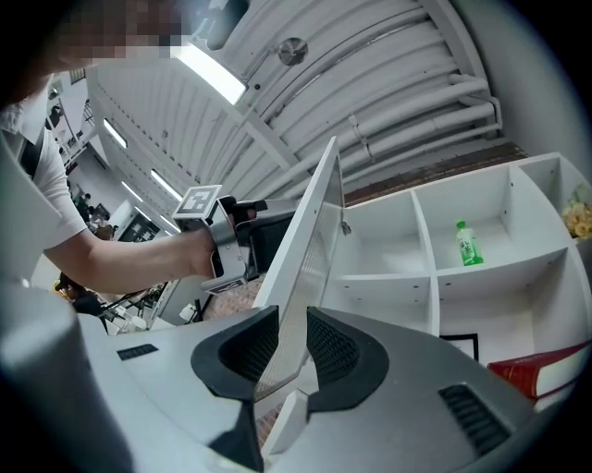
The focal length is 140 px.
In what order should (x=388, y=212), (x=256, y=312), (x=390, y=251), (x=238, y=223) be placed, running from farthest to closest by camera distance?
(x=390, y=251) > (x=388, y=212) > (x=238, y=223) > (x=256, y=312)

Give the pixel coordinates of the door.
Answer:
(310, 240)

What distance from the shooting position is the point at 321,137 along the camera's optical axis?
3.997ft

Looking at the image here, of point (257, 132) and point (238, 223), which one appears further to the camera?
point (257, 132)

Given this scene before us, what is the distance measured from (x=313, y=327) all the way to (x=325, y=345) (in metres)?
0.02

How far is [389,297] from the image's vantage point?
377 millimetres

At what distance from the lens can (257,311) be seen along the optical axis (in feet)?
0.30

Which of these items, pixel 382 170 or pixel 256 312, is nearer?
pixel 256 312

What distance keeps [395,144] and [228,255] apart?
44.60 inches

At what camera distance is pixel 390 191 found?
862 mm

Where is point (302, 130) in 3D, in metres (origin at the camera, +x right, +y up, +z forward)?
(0.087, 1.077, 1.222)

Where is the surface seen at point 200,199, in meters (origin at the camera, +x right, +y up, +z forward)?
(-0.135, 0.054, 0.177)

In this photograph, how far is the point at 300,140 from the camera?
131.9 cm

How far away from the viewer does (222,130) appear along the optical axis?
1427 mm

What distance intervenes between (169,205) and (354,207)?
531.8 cm

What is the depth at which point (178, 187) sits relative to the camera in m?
2.46

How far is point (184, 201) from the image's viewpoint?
0.18m

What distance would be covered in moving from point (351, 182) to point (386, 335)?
1.30 metres
